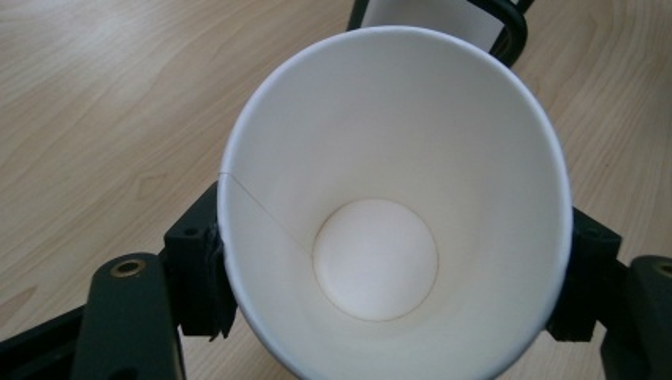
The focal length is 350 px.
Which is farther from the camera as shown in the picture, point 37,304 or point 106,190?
point 106,190

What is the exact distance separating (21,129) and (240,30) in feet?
0.52

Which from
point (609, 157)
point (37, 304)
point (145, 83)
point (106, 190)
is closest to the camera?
point (37, 304)

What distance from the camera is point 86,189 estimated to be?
0.20 meters

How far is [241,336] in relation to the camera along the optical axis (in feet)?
0.58

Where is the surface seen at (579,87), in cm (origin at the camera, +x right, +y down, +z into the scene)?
(21.2, -8.9, 29.7)

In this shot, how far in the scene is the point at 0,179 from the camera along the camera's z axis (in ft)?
0.63

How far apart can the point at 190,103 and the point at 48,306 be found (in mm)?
140

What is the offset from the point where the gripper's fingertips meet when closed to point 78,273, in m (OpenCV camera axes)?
(-0.145, 0.042, 0.068)

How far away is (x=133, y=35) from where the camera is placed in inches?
9.83

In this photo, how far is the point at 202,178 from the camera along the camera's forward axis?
0.21 m

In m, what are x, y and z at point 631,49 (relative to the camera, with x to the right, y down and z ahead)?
(0.286, -0.136, 0.331)

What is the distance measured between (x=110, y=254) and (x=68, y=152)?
0.07 meters

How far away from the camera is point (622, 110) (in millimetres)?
294

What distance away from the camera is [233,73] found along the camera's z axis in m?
0.25

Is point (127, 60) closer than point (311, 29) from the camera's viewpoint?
Yes

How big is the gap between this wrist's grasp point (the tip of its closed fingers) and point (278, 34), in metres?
0.21

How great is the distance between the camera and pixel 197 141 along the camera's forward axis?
22.1 centimetres

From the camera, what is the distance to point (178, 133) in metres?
0.22

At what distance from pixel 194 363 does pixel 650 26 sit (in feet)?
1.65

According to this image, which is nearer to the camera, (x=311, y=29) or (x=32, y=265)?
(x=32, y=265)

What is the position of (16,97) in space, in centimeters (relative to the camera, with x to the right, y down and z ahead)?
(-20.1, -5.8, 21.5)

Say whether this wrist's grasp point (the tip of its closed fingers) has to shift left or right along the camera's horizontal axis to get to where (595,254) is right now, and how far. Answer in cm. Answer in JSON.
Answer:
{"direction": "right", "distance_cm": 4.3}

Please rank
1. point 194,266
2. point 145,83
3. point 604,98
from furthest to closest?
1. point 604,98
2. point 145,83
3. point 194,266

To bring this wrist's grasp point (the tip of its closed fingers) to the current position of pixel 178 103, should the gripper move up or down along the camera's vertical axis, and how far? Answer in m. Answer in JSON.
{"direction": "up", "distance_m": 0.060}

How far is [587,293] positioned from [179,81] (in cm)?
25.2

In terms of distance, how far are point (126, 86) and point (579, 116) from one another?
1.139 ft
